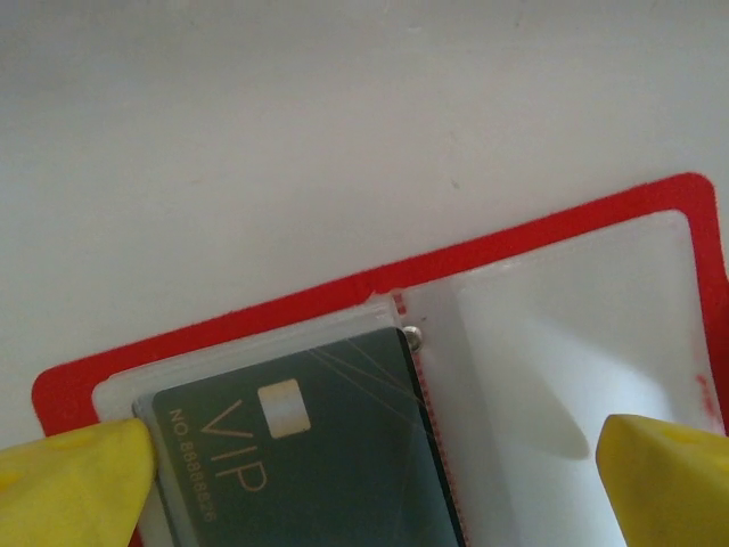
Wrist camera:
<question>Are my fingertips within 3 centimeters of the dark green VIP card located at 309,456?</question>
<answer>Yes</answer>
